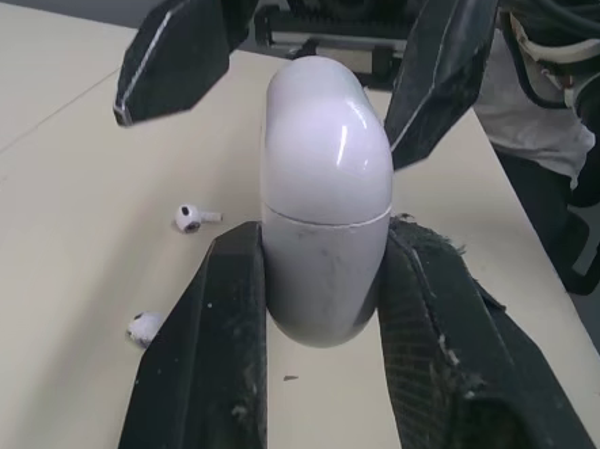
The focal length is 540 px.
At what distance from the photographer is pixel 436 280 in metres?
0.073

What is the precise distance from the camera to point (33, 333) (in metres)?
0.235

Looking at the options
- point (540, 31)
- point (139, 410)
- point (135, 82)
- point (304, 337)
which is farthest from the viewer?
point (540, 31)

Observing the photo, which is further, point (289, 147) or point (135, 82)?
point (135, 82)

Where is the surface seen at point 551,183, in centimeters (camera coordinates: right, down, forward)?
(44.8, -7.3, 96.6)

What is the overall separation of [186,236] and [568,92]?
9.35 inches

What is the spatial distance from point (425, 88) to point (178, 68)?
0.213 feet

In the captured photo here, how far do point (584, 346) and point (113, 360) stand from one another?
247mm

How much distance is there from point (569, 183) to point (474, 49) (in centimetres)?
96.8

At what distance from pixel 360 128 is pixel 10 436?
0.616 feet

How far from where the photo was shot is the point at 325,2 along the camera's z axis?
173 mm

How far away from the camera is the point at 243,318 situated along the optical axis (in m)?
0.069

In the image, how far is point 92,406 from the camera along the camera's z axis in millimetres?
212

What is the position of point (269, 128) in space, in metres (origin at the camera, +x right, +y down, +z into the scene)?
(-0.005, -0.015, 0.084)

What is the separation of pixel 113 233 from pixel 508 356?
10.72 inches

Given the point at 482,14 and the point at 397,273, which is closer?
the point at 397,273

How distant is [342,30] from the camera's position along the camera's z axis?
0.568ft

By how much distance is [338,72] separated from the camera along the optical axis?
9.2 cm

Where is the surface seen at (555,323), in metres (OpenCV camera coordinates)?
(0.146, 0.056, 0.314)

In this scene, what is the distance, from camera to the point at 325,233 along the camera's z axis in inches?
3.03

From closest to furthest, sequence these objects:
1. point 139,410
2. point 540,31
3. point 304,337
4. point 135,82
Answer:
point 139,410
point 304,337
point 135,82
point 540,31

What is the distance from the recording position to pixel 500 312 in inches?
2.73

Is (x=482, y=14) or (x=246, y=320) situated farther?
(x=482, y=14)
